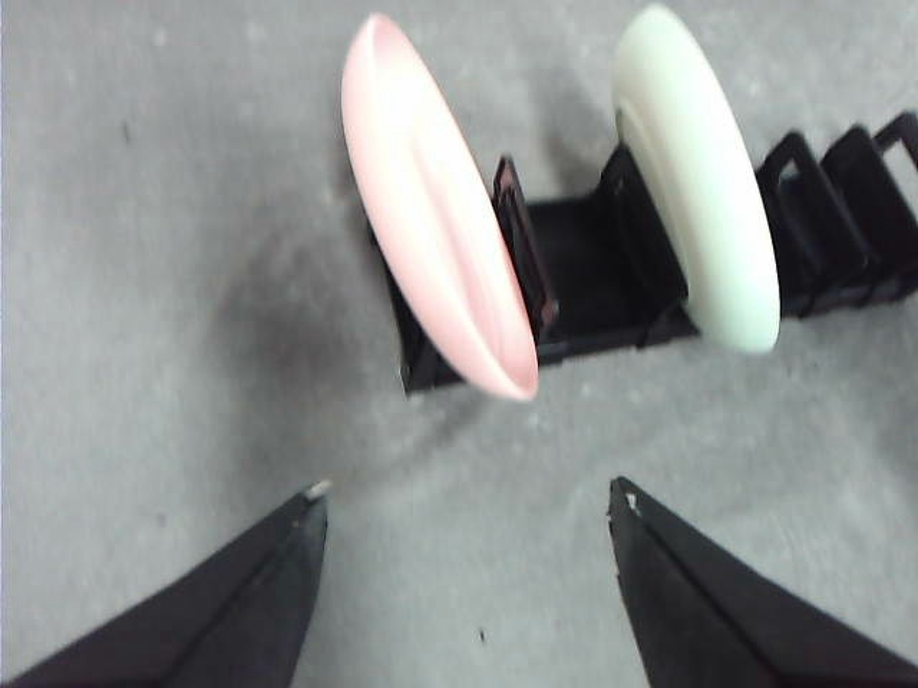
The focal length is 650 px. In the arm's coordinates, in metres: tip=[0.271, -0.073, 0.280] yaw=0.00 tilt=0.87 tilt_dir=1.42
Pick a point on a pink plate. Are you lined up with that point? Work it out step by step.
Pink plate: at (432, 268)
Going straight down, the gripper lands at: (389, 629)
Gap right in the image ≈ 0.001 m
Gap up in the image ≈ 0.118 m
Image right, in the arm's axes = (cos(yaw), sin(yaw)) = (cos(0.00), sin(0.00)) = (1.000, 0.000)
Image up, in the arm's axes = (-sin(yaw), cos(yaw)) = (0.000, 1.000)
Move = gap right × image right + gap up × image up = 0.001 × (1.000, 0.000) + 0.118 × (0.000, 1.000) = (0.001, 0.118) m
New position = tip + move = (0.271, -0.073) + (0.001, 0.118) = (0.272, 0.045) m
Distance to move = √(0.001² + 0.118²) = 0.118 m
Lined up (within 0.02 m)? 0.118 ≥ 0.02, so no
